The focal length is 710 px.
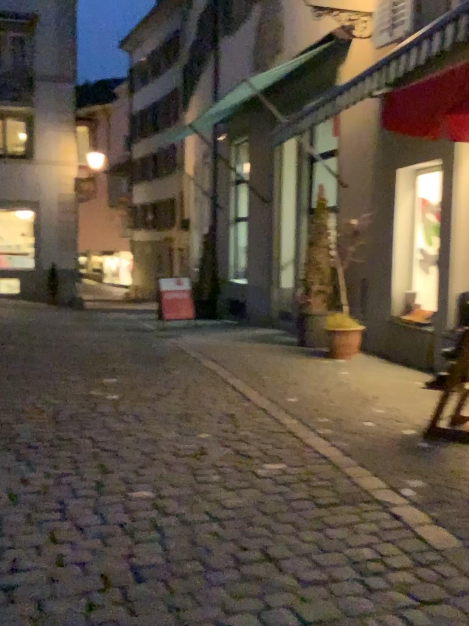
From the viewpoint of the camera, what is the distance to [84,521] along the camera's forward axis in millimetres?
3306

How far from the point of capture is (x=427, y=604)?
2.57m

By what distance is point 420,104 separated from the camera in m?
2.88

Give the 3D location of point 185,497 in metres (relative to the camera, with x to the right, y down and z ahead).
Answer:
(-0.25, 0.94, 3.65)

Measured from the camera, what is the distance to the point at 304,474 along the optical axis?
4.04 meters

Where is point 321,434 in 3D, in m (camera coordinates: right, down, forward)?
(0.59, 0.83, 4.84)

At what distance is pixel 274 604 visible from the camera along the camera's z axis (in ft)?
8.40

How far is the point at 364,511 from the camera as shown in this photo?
11.4 feet

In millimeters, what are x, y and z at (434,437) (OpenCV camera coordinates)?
(1312, 818, 4625)

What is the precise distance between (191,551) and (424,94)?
2119 mm

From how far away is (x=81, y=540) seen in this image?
122 inches

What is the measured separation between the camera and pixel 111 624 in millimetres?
2420

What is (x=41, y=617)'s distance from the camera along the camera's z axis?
2.47 m
